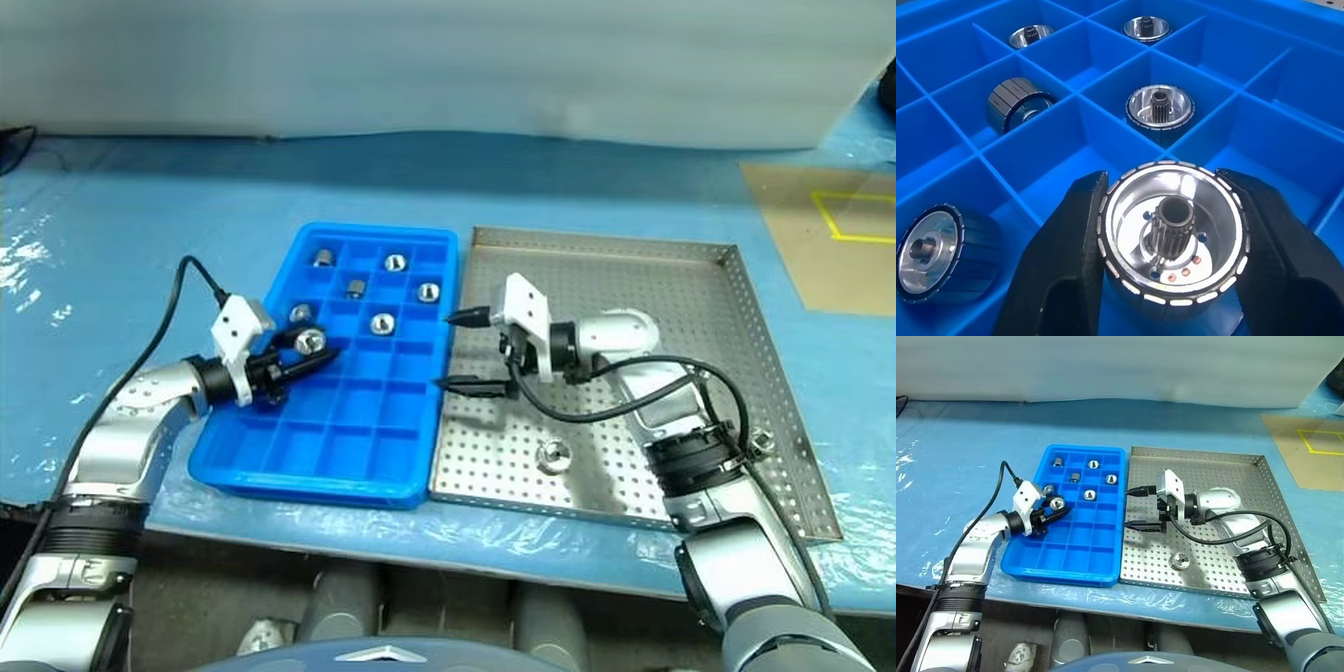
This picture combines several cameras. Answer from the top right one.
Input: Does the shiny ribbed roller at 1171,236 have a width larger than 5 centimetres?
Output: no
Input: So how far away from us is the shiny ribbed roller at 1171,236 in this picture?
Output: around 8 centimetres
